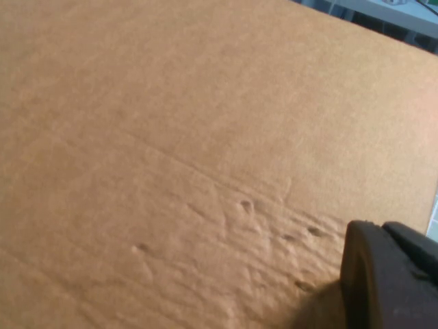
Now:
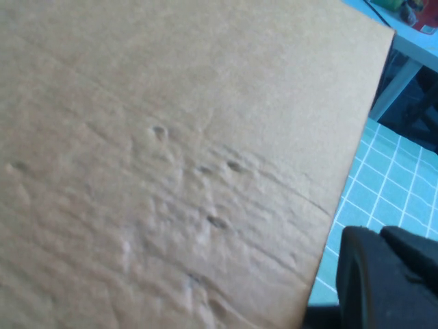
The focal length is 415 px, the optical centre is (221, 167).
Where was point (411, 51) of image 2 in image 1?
out of view
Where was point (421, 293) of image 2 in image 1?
on the gripper
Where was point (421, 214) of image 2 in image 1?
out of view
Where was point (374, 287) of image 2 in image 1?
on the gripper
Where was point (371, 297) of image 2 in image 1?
on the gripper
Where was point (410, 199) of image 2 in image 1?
out of view
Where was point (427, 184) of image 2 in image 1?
out of view
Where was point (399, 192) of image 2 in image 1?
out of view
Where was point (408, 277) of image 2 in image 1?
on the gripper
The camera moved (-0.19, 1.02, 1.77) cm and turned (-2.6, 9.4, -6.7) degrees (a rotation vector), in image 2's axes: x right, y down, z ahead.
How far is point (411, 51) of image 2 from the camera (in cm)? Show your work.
In image 1: out of view, so can't triangulate
Estimated depth ≈ 95.4 cm
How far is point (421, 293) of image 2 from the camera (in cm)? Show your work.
In image 1: it moves with the camera, so can't triangulate
Estimated depth ≈ 8.1 cm
